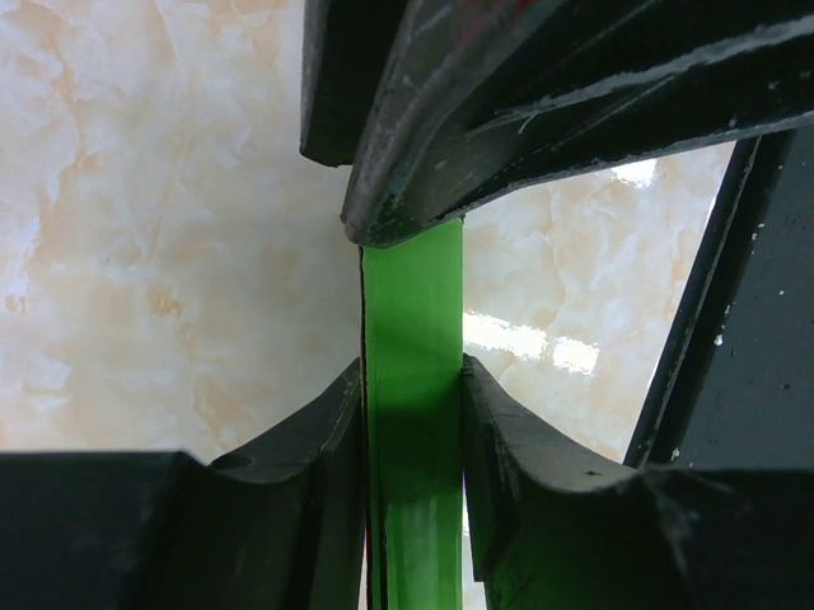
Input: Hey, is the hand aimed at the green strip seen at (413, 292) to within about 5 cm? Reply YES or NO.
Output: YES
